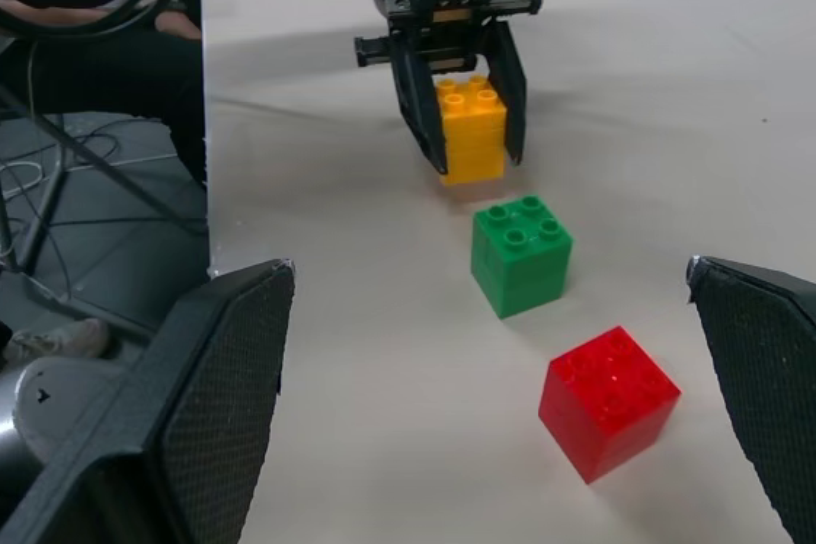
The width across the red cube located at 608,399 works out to 4.2 centimetres.
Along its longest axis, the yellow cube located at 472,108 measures 5.0 centimetres.
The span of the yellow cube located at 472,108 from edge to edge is 3.0 centimetres.
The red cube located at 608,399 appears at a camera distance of 17.3 centimetres.
